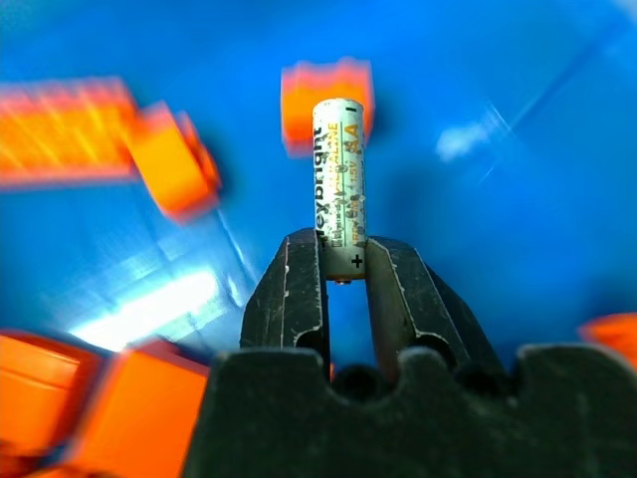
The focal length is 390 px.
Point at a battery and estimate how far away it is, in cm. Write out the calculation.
Pixel: (338, 179)
Edge pixels: (337, 98), (342, 280)
Apparent span = √((342 - 337)² + (280 - 98)²) = 182 px
Actual span ≈ 5.2 cm
Distance from the camera = focal length × actual span / apparent span = 390 × 5.2 / 182 = 11.1 cm
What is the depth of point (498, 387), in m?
0.058
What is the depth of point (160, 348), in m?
0.129
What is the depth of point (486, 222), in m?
0.147
